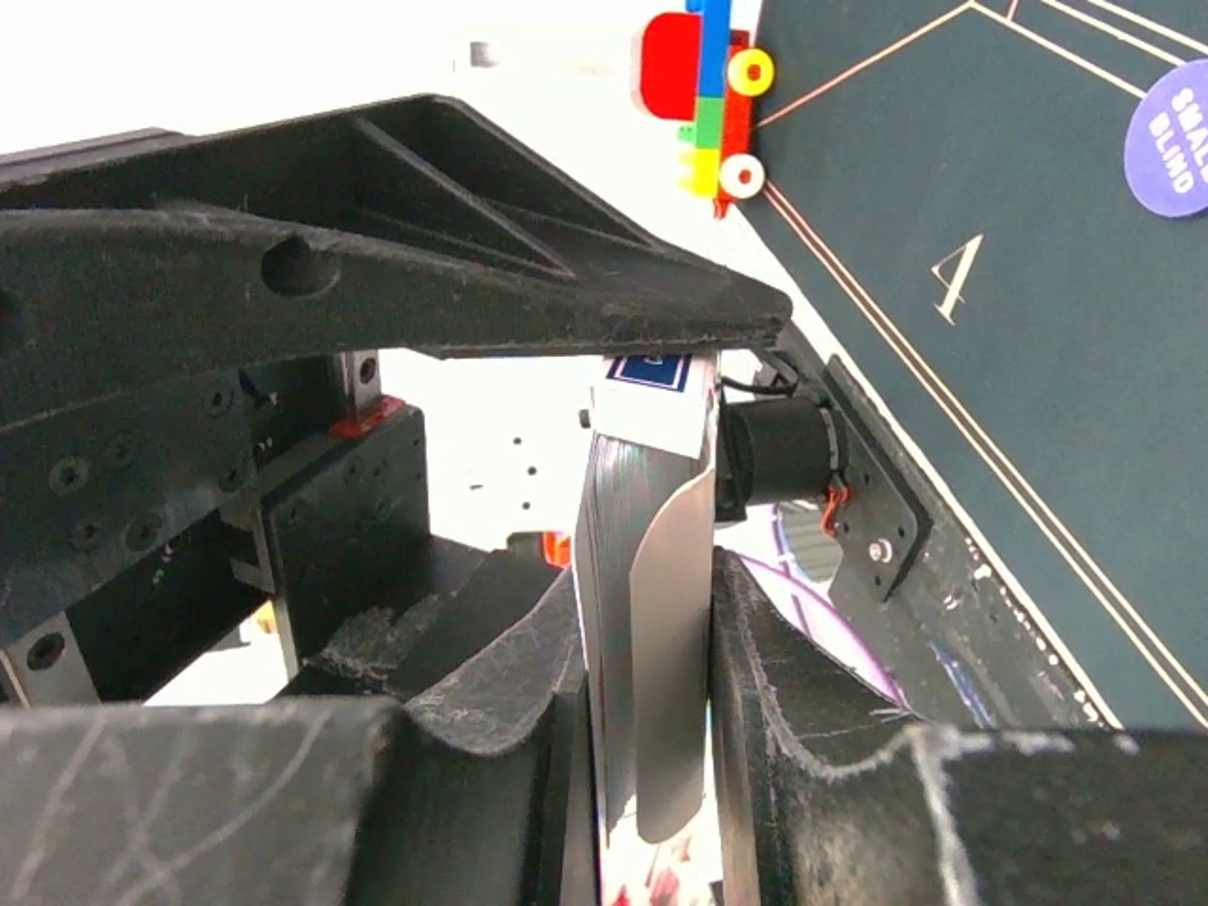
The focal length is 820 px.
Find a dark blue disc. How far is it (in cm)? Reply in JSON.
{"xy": [1193, 138], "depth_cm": 25.8}
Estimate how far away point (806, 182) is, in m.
0.506
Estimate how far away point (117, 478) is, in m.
0.120
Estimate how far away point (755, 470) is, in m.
0.464
